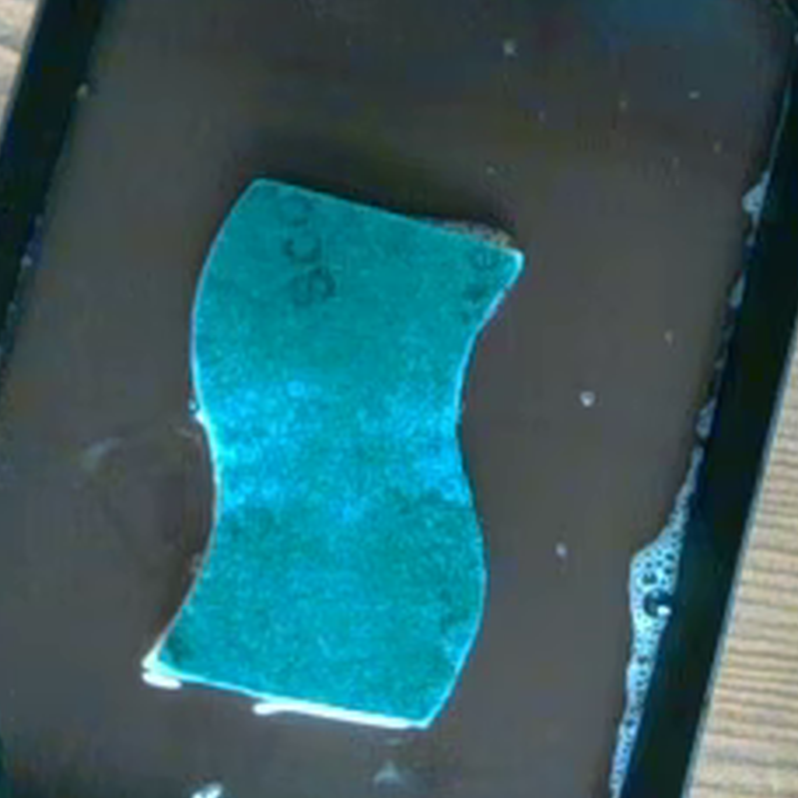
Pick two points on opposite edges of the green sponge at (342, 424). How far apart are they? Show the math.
True size ≈ 12.4 cm
Opposite edges: (306, 708), (371, 208)
Apparent size = √((371 - 306)² + (708 - 208)²) = 504 px
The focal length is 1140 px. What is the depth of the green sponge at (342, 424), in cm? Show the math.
Distance = focal length × true size / apparent size = 1140 × 12.4 / 504 = 28.0 cm
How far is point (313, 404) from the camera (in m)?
0.28
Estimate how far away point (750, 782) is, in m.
0.30
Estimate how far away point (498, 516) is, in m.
0.29
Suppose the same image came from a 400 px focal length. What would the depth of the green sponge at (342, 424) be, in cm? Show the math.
Distance = focal length × true size / apparent size = 400 × 12.4 / 504 = 9.8 cm
